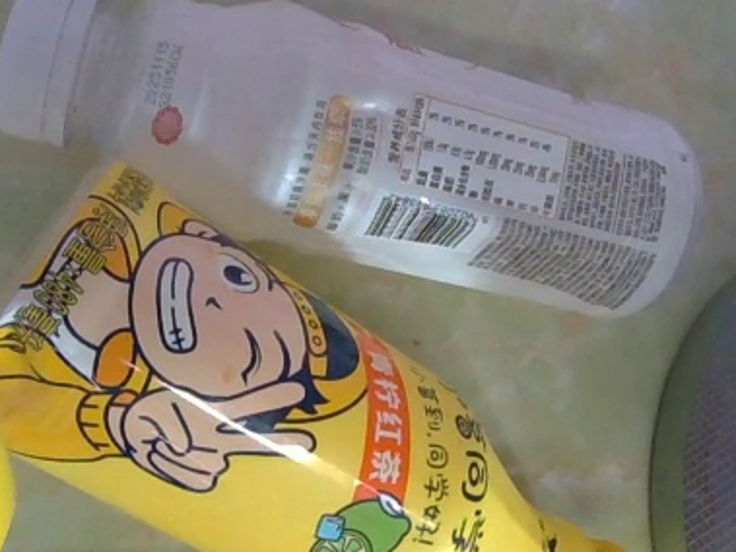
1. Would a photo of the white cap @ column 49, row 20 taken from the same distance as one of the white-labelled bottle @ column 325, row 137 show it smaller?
Yes.
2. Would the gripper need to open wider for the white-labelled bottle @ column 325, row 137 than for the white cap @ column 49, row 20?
Yes.
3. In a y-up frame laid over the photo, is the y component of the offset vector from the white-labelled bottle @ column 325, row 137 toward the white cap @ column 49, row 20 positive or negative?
Positive.
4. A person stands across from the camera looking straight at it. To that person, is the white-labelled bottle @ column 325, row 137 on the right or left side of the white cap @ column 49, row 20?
Left.
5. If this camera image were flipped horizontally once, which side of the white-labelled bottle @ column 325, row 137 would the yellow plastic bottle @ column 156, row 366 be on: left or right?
Right.
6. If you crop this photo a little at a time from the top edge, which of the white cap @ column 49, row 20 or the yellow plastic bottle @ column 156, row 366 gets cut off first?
The white cap.
